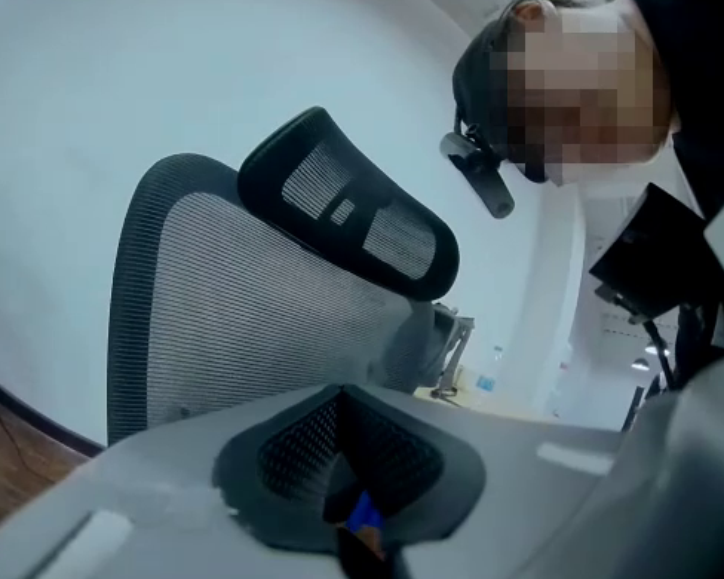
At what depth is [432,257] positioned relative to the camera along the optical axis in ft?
1.237

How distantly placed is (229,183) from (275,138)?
0.066 meters

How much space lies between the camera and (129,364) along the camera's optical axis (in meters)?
0.143

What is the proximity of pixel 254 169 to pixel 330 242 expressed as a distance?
0.420 feet

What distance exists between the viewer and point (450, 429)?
0.072 m

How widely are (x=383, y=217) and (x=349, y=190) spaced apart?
69 mm

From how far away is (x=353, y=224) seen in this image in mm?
294

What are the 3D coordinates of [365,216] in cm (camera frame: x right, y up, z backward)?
(0.7, 10.2, -30.2)

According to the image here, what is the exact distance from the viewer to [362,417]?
94 millimetres

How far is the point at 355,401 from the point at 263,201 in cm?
20.5

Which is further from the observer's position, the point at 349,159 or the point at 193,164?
the point at 349,159

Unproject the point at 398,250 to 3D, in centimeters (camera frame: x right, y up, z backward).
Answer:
(5.7, 6.0, -34.3)

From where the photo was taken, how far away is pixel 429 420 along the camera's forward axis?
0.258 feet

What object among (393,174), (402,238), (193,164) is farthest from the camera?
(393,174)

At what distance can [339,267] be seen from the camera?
301mm

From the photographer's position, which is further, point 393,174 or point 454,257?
point 393,174

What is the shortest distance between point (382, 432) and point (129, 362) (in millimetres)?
234

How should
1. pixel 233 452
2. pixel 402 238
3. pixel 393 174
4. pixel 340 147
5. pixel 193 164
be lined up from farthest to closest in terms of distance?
pixel 393 174 > pixel 402 238 > pixel 340 147 > pixel 193 164 > pixel 233 452

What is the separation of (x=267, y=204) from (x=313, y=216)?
0.059 meters

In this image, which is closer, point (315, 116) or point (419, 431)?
point (419, 431)

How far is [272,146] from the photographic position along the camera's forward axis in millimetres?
183

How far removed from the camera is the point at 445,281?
1.317 ft

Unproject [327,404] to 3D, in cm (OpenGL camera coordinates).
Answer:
(-1.5, -5.2, -9.6)
